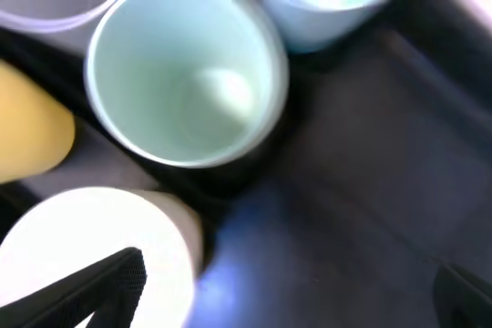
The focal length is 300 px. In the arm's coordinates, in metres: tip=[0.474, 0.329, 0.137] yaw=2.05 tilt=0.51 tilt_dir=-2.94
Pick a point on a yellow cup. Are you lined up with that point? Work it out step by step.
Yellow cup: pixel (35, 119)
Spot straight below the gripper: (266, 215)
Error right in the image ≈ -0.117 m
Error up in the image ≈ 0.054 m
Image right, in the arm's axes = (cos(yaw), sin(yaw)) = (cos(2.05), sin(2.05)) = (-0.461, 0.887)
Image up, in the arm's axes = (-sin(yaw), cos(yaw)) = (-0.887, -0.461)
Move = error right · image right + error up · image up = -0.117 · (-0.461, 0.887) + 0.054 · (-0.887, -0.461) = (0.006, -0.129) m
Goal = tip + move = (0.474, 0.329) + (0.006, -0.129) = (0.480, 0.200) m
Distance to move = √(0.006² + (-0.129)²) = 0.129 m
Lined up (within 0.02 m)? 0.129 ≥ 0.02, so no
